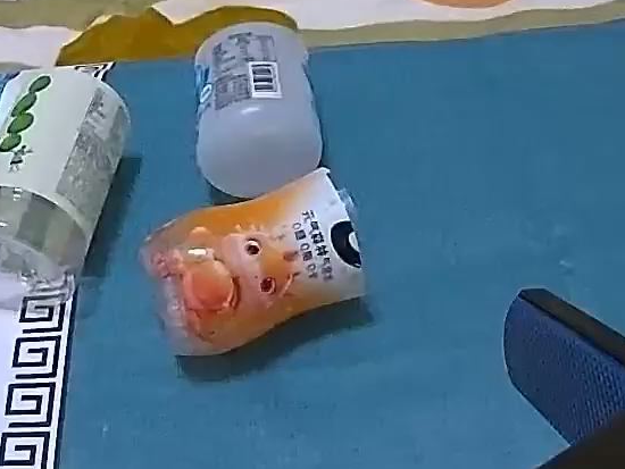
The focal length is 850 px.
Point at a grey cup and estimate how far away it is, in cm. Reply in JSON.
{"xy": [258, 108], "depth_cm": 39.3}
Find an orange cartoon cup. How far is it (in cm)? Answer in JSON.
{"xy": [255, 262], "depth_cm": 33.2}
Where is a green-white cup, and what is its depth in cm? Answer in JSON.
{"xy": [51, 173], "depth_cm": 37.6}
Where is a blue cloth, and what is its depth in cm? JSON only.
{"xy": [476, 207], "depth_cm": 40.5}
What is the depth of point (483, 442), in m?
0.314
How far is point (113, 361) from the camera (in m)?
0.365
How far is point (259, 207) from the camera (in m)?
0.350
